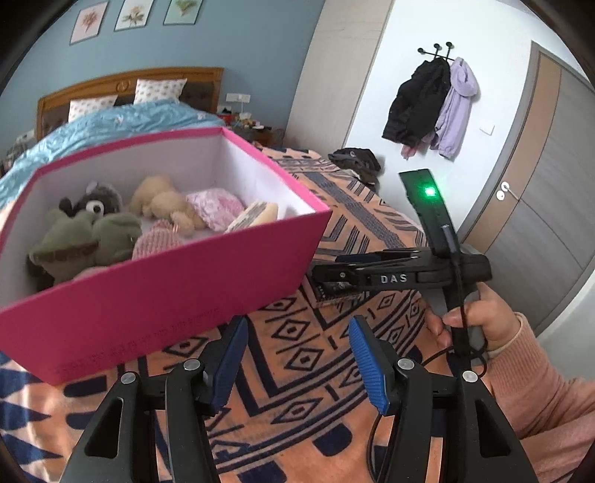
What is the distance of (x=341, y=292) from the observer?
233 millimetres

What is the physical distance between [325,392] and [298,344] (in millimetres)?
52

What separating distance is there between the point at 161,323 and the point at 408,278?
19.3 centimetres

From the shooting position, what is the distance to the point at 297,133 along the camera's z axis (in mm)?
2101

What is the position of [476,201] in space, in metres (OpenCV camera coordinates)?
(1.070, -0.367, 1.045)

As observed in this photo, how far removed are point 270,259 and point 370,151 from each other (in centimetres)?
156.7

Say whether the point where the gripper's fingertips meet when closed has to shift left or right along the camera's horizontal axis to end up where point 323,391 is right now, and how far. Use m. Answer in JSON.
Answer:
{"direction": "right", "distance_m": 0.021}

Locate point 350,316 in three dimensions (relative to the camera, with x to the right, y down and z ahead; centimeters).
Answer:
(5.7, 6.0, 24.5)

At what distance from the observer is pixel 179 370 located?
2.71 inches

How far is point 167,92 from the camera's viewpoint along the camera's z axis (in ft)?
3.771

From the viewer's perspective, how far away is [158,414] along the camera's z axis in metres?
0.122

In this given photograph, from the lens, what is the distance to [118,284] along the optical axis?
94 millimetres

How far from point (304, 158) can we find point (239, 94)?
5.904 feet

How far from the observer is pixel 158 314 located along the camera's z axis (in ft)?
0.429

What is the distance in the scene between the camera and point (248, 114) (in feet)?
6.019

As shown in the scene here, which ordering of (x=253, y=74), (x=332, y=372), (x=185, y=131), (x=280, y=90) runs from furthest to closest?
(x=280, y=90) > (x=253, y=74) > (x=185, y=131) > (x=332, y=372)

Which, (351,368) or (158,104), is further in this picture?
(158,104)

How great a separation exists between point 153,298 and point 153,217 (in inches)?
7.56

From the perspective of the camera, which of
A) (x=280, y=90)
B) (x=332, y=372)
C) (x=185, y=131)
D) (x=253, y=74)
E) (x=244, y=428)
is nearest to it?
(x=244, y=428)

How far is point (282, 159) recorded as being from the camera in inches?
20.72

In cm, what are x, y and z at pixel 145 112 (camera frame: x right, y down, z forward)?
(-101.2, -99.1, 101.4)

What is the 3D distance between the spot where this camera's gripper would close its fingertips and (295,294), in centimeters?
11.6

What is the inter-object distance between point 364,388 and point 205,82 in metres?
2.188

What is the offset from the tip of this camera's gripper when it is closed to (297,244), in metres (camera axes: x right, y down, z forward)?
(-0.001, -0.048, 0.050)

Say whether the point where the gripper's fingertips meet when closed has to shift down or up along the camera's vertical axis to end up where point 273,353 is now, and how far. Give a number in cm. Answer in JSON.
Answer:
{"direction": "down", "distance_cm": 4.6}

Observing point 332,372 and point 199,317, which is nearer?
point 199,317
